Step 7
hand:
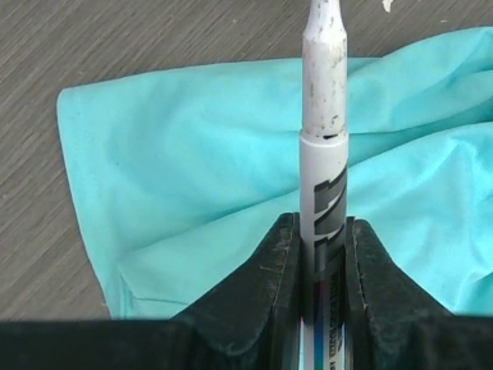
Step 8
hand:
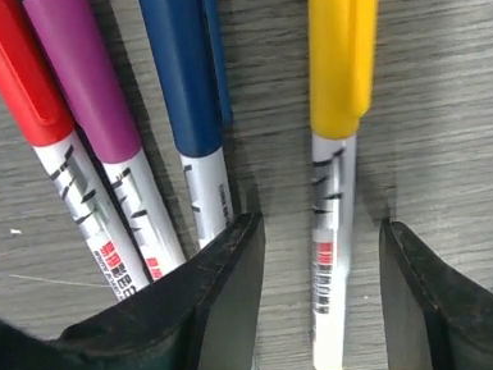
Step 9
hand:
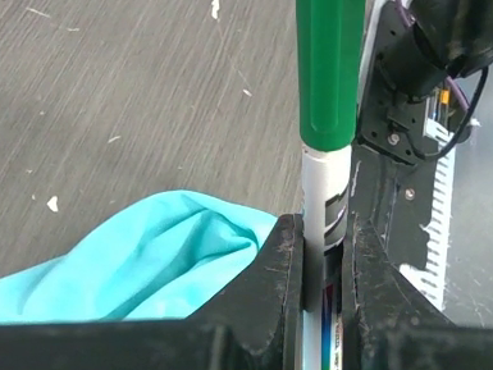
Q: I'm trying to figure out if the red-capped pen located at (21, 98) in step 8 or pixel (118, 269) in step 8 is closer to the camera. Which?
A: red-capped pen located at (21, 98) in step 8
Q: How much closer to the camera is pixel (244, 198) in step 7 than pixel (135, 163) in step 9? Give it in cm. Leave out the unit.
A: 9.1
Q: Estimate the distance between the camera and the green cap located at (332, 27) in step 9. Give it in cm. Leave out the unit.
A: 8.6
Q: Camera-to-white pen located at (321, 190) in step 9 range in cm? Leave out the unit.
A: 10.9
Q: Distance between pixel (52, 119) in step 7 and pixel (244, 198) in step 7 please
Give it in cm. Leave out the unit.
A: 12.3
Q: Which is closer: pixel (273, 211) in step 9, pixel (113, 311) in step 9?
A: pixel (113, 311) in step 9
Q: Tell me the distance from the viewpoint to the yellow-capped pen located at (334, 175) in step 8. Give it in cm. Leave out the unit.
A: 12.8
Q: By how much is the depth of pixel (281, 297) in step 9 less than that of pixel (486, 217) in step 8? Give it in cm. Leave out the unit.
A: 5.5
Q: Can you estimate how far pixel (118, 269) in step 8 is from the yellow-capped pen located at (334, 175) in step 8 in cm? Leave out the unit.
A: 6.7
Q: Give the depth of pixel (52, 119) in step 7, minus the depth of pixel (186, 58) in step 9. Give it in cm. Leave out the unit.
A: -12.8
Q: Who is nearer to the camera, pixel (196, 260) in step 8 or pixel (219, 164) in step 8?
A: pixel (196, 260) in step 8
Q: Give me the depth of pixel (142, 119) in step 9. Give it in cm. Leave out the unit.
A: 43.5
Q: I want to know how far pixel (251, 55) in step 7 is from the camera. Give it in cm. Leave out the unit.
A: 34.0
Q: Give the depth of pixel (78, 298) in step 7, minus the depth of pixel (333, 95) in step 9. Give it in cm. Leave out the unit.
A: 24.7
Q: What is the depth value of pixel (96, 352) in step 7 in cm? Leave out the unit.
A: 3.5
